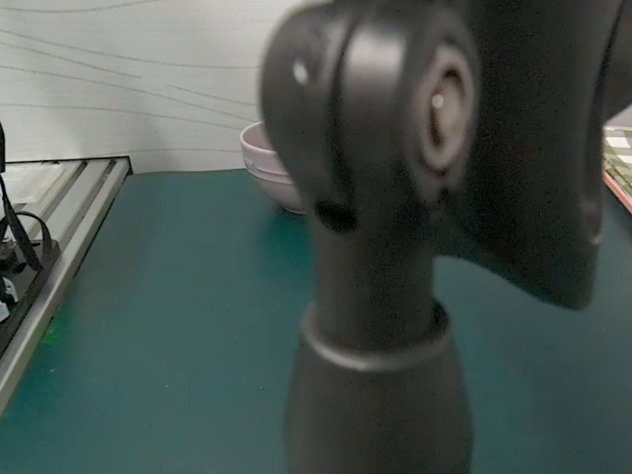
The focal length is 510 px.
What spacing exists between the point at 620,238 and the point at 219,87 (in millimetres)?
454

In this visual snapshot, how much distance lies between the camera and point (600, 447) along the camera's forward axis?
0.812ft

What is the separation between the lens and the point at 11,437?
0.272 m

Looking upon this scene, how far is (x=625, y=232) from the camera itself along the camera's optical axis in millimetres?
466

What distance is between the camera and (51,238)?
1.421ft

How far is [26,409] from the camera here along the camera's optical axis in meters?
0.290

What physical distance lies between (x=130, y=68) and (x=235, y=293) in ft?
1.102

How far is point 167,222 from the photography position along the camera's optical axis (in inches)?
19.66

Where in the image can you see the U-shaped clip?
(534, 169)

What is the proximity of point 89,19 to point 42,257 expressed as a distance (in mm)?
285

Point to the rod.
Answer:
(377, 468)

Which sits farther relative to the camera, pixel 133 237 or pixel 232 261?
pixel 133 237

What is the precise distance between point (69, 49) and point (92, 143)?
9.3 cm

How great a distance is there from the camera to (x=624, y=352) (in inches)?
12.39

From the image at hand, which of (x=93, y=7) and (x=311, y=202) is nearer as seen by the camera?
(x=311, y=202)

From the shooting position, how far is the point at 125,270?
423mm

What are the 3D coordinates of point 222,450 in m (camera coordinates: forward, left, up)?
(0.257, 0.047, -0.102)

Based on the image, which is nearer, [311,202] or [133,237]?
[311,202]

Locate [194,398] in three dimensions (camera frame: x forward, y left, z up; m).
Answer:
(0.292, 0.068, -0.087)
